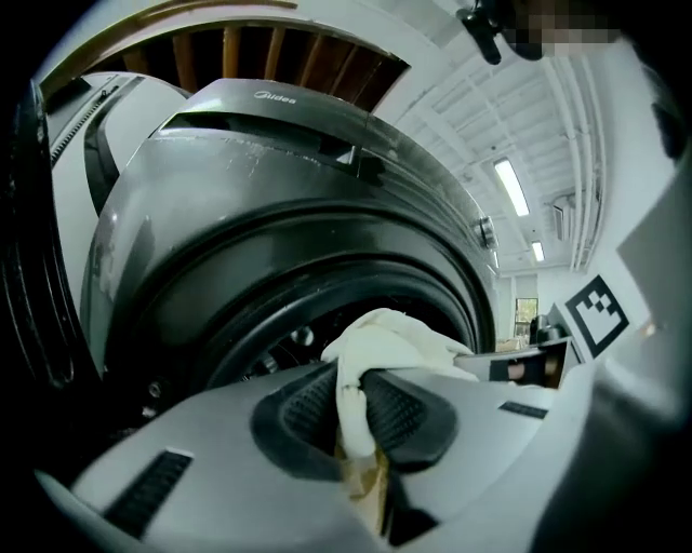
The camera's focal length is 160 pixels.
From the camera, how far is the spot at pixel [481, 194]?
1) 2.4 feet
2) 6.0 feet
3) 3.8 feet
Answer: 2) 6.0 feet
